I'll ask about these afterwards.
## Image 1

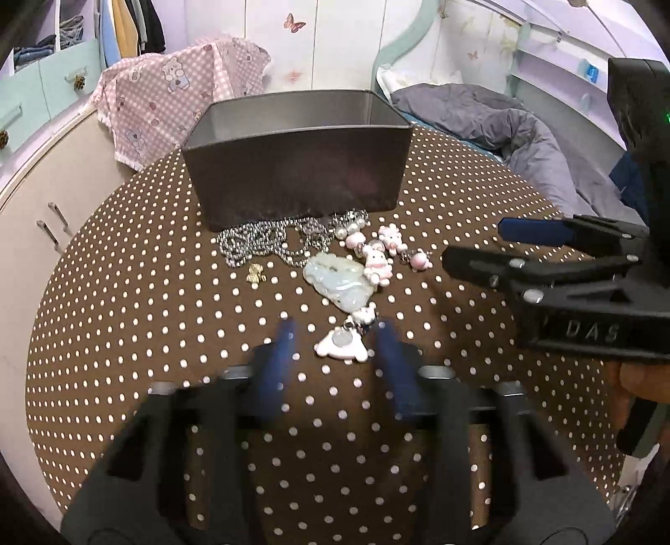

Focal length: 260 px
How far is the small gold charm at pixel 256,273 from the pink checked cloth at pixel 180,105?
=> 85.2 cm
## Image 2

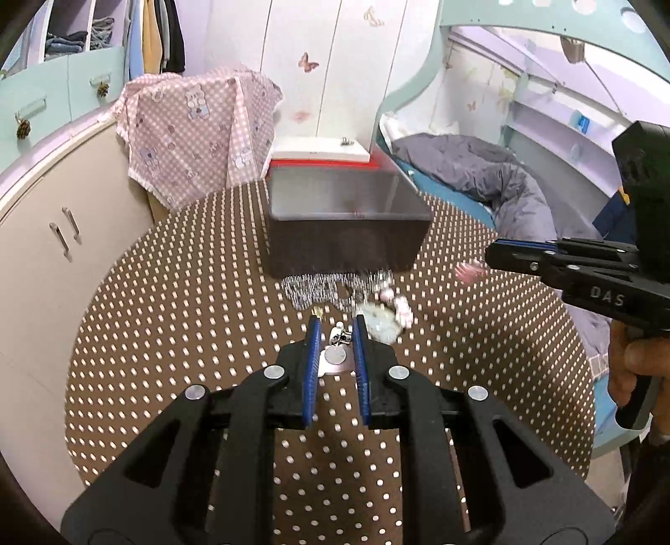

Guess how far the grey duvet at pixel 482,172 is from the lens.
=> 103.2 cm
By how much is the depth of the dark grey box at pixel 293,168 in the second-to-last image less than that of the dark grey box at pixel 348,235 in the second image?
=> 6.4 cm
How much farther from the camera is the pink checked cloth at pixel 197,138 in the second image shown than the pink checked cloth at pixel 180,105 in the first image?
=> 11.0 cm
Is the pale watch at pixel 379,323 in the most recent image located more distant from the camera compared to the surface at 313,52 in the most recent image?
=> nope
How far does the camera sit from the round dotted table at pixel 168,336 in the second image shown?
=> 16.7 cm
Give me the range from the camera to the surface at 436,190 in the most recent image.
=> 109.2 cm
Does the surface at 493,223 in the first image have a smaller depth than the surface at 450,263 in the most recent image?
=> yep
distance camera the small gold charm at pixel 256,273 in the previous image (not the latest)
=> 14.6 cm
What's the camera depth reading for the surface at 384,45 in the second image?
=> 116.0 cm
